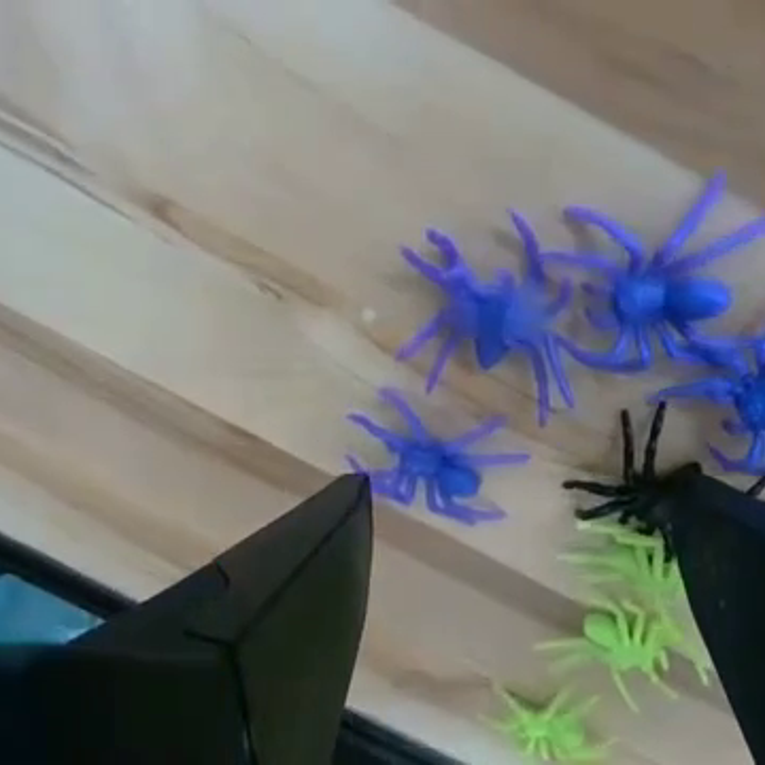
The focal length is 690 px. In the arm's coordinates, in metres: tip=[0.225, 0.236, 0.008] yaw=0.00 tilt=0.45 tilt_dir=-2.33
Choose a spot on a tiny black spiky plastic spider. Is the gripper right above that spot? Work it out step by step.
Tiny black spiky plastic spider: at (636, 496)
Where the gripper would land: (554, 442)
Error right in the picture ~ 0.015 m
Error up in the picture ~ -0.007 m
Picture right, in the arm's axes = (cos(yaw), sin(yaw)) = (cos(0.00), sin(0.00)) = (1.000, 0.000)
Picture up, in the arm's axes = (-sin(yaw), cos(yaw)) = (0.000, 1.000)
Move = error right * picture right + error up * picture up = 0.015 * (1.000, 0.000) + (-0.007) * (0.000, 1.000) = (0.015, -0.007) m
Target = tip + move = (0.225, 0.236) + (0.015, -0.007) = (0.240, 0.229) m
Length of the move = sqrt(0.015**2 + (-0.007)**2) = 0.017 m
Lined up (within 0.02 m)? 0.017 < 0.02, so yes
